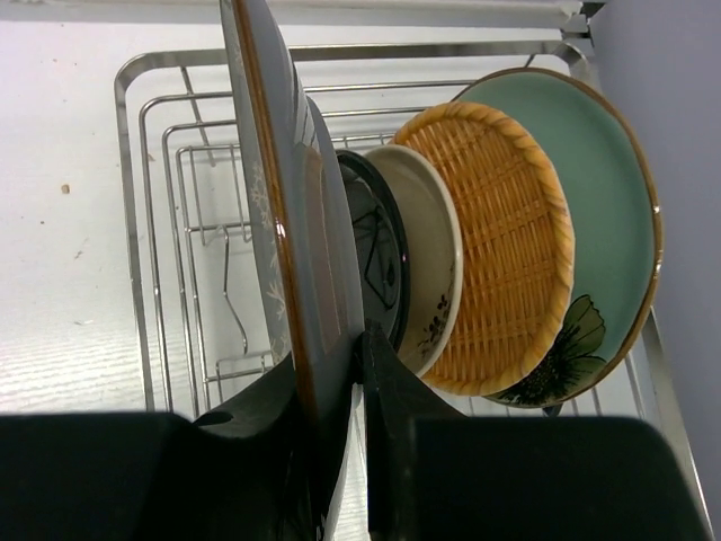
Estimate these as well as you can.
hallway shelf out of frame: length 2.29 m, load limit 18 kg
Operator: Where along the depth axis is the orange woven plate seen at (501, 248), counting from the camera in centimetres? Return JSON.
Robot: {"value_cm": 23.9}
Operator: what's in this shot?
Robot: A dark gripper is at a metal wire rack holding several upright dishes, including a gray one with a brown rim, a black one, a cream one, a woven one and a teal one with a flower.
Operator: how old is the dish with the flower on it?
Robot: can't tell from the photo
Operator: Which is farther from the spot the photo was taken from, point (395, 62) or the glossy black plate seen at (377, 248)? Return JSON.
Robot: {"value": "point (395, 62)"}
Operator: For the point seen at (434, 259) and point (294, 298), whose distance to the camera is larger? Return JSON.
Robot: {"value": "point seen at (434, 259)"}
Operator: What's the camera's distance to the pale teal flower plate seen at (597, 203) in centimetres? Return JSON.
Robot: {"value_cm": 20.7}
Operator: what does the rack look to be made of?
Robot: It looks like shiny metal wire.
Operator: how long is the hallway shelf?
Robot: 2.29 m
